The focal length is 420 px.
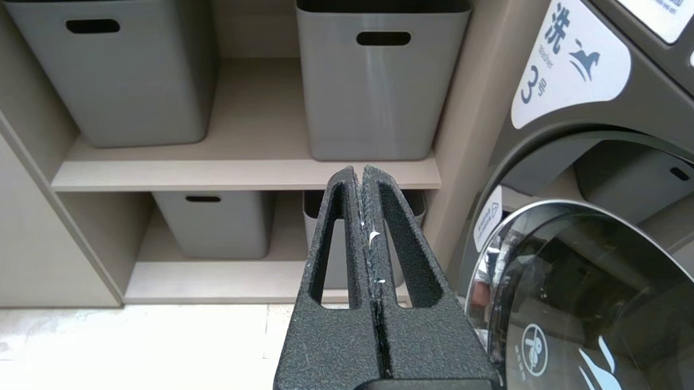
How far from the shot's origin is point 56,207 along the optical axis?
0.774 meters

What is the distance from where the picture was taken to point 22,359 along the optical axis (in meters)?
0.962

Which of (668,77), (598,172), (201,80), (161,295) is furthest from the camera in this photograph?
(161,295)

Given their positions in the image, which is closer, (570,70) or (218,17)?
(570,70)

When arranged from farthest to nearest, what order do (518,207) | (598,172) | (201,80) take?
(201,80) → (598,172) → (518,207)

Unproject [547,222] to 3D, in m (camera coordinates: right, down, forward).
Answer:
(0.208, 0.029, 0.456)

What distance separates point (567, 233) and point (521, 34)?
0.848ft

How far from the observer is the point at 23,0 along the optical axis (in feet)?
1.966

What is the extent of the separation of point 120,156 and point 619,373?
2.736 feet

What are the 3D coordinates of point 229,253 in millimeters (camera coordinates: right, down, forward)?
(-311, 152, 1108)

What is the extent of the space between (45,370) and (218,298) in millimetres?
418

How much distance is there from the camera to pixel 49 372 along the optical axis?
37.27 inches

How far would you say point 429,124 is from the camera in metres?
0.760

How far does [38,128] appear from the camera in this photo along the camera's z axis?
711 millimetres

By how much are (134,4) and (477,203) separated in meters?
0.578

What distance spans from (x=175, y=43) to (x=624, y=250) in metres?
0.661

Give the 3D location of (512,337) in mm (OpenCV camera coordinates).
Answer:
(198, 171, 525)

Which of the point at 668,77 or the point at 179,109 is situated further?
the point at 179,109

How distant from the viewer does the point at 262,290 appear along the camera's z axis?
108.2 cm

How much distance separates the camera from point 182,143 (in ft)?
2.726

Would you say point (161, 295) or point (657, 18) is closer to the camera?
point (657, 18)

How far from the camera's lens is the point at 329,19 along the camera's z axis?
0.596 metres

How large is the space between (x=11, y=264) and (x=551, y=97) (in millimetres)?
1069
